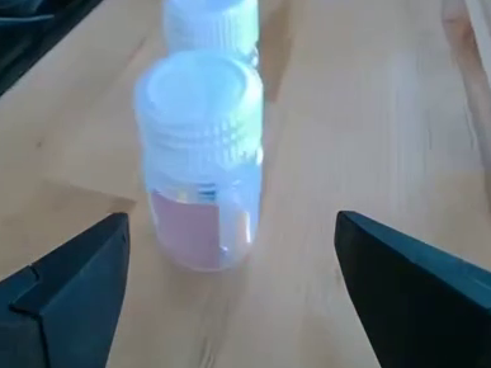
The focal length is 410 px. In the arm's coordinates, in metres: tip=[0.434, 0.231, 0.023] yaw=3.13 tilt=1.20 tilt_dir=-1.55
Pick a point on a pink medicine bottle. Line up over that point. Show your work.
Pink medicine bottle: pixel (198, 93)
Going straight down, the gripper lands at: (239, 285)
Gap right in the picture ≈ -0.009 m
Gap up in the picture ≈ 0.014 m
Picture right, in the arm's axes = (cos(yaw), sin(yaw)) = (cos(3.13), sin(3.13)) = (-1.000, 0.012)
Picture up, in the arm's axes = (-sin(yaw), cos(yaw)) = (-0.012, -1.000)
Move = gap right × picture right + gap up × picture up = -0.009 × (-1.000, 0.012) + 0.014 × (-0.012, -1.000) = (0.009, -0.014) m
New position = tip + move = (0.434, 0.231) + (0.009, -0.014) = (0.443, 0.217) m
Length of the move = √(0.009² + (-0.014)²) = 0.017 m
Lined up to begin with (within 0.02 m)? 0.017 < 0.02, so yes
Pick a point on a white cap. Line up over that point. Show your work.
White cap: pixel (212, 3)
Going straight down, the gripper lands at: (239, 285)
Gap right in the picture ≈ -0.005 m
Gap up in the picture ≈ 0.063 m
Picture right, in the arm's axes = (cos(yaw), sin(yaw)) = (cos(3.13), sin(3.13)) = (-1.000, 0.012)
Picture up, in the arm's axes = (-sin(yaw), cos(yaw)) = (-0.012, -1.000)
Move = gap right × picture right + gap up × picture up = -0.005 × (-1.000, 0.012) + 0.063 × (-0.012, -1.000) = (0.004, -0.063) m
New position = tip + move = (0.434, 0.231) + (0.004, -0.063) = (0.438, 0.168) m
Length of the move = √(0.004² + (-0.063)²) = 0.063 m
Lined up to begin with (within 0.02 m)? 0.063 ≥ 0.02, so no
